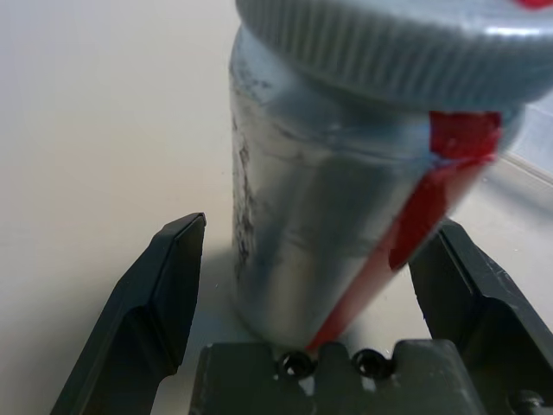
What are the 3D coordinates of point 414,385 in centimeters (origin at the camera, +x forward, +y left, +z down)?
(5.9, -2.4, 3.0)

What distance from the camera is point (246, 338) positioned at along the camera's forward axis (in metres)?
0.123

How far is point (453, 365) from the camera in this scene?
61 millimetres

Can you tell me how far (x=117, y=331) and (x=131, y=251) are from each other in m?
0.065

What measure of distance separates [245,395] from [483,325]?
0.056m

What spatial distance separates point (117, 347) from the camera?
0.071m

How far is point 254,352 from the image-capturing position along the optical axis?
64 millimetres

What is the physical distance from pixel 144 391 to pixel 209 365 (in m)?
0.029

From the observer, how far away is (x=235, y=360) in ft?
0.207

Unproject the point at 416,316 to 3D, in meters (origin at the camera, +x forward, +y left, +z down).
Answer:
(0.135, -0.055, 0.043)

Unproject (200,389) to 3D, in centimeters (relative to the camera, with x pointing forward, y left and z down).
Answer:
(5.9, 1.3, 3.1)

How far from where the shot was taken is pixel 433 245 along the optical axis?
0.312 ft

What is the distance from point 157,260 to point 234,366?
3.8 centimetres

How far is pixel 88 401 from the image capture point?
60 mm

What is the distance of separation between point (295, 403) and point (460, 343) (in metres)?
0.048

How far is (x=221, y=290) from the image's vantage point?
13.1cm

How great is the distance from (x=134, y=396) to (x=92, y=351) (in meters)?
0.016

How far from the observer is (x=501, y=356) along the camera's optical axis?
0.238 feet
